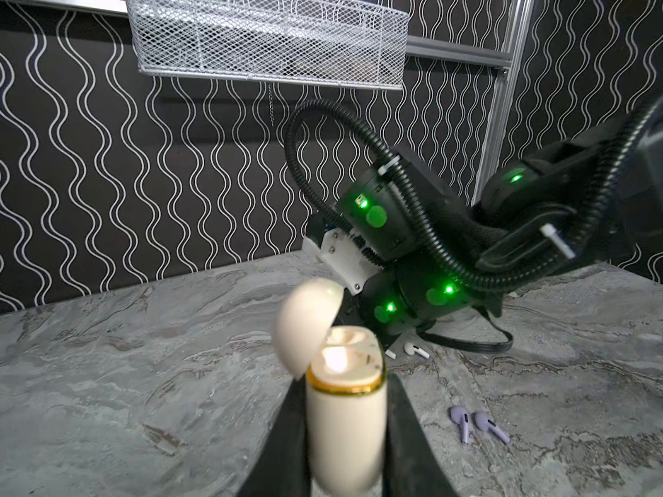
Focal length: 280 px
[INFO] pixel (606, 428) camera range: 27.7 cm
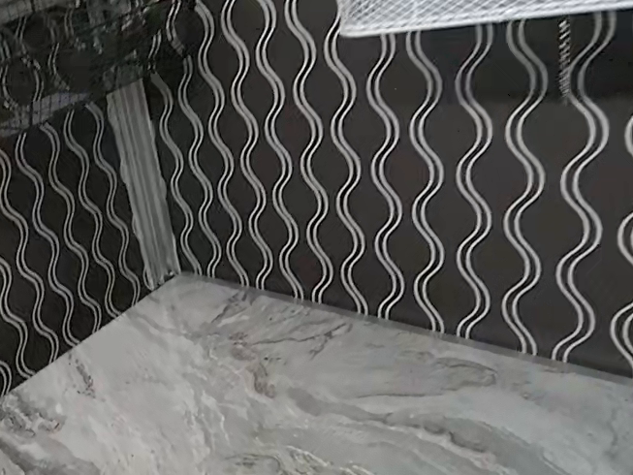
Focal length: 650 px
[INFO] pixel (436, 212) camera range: 74.3 cm
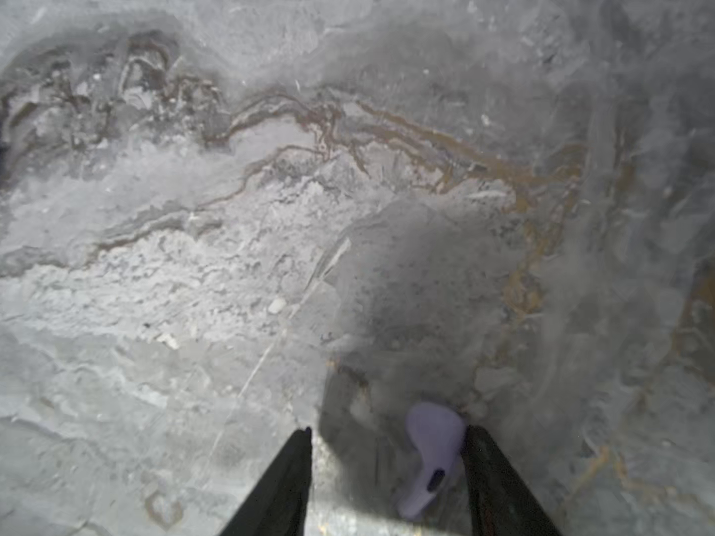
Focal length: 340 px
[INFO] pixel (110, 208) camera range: 12.4 cm
